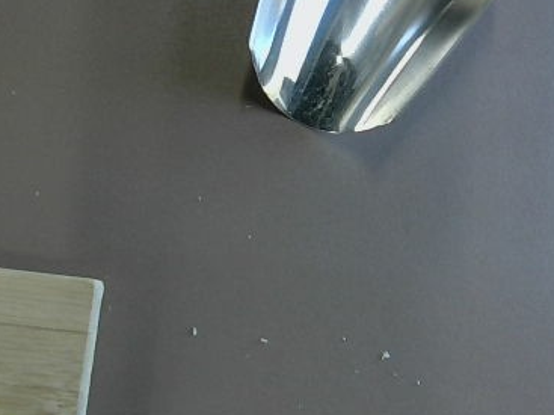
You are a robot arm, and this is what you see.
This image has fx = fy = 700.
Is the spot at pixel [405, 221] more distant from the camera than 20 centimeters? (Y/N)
Y
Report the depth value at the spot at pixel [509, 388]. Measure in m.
about 0.303 meters
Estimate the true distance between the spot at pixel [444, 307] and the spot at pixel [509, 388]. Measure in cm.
about 4.4 centimeters
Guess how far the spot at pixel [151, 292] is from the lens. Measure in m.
about 0.291 meters
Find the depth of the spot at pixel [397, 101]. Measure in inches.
about 11.6 inches
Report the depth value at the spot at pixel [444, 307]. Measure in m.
about 0.303 meters
